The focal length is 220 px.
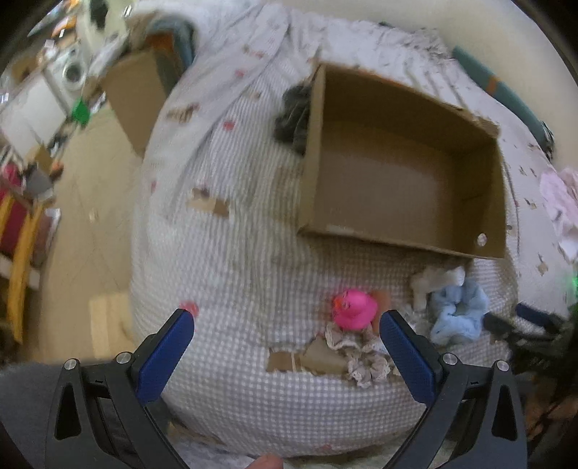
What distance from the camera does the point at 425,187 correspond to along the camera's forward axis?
0.286 metres

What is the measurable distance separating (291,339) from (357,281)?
0.098 metres

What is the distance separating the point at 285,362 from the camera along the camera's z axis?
202 mm

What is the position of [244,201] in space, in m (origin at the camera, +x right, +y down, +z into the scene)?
(-0.054, -0.057, 0.279)

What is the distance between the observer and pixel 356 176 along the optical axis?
28.3cm

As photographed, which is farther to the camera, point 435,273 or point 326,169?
point 326,169

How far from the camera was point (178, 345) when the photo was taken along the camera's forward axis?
0.088 meters

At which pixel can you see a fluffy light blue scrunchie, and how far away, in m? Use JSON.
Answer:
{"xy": [457, 316], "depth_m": 0.197}

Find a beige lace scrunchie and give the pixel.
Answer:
(361,355)

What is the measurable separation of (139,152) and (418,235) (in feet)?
3.644

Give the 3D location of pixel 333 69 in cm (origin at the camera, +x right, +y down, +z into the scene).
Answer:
(5.1, -19.2, 18.3)

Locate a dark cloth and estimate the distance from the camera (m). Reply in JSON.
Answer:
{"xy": [292, 115], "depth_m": 0.297}

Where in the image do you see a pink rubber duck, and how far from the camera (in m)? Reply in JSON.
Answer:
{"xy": [352, 309], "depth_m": 0.200}

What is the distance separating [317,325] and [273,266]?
0.260 ft

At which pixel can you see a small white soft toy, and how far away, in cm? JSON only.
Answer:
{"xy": [437, 279], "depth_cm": 20.9}

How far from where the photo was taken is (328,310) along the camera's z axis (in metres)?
0.233

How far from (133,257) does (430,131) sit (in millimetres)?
476

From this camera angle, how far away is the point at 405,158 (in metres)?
0.286

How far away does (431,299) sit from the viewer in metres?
0.231

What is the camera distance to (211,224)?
255 mm

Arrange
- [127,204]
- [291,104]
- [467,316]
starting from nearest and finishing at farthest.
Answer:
[467,316] → [291,104] → [127,204]

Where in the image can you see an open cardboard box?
(480,133)

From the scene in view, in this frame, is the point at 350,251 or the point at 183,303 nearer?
the point at 183,303
